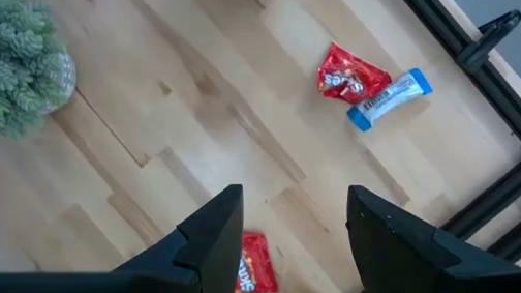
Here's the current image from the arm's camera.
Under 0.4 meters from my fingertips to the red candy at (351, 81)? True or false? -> True
